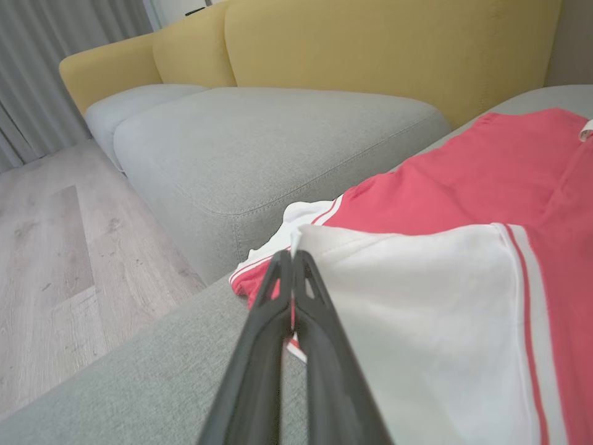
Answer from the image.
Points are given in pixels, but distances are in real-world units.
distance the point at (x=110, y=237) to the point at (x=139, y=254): 23.7cm.
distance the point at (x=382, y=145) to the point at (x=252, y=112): 34.7cm.
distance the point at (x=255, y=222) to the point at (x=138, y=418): 28.7cm.
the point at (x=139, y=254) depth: 99.8cm.
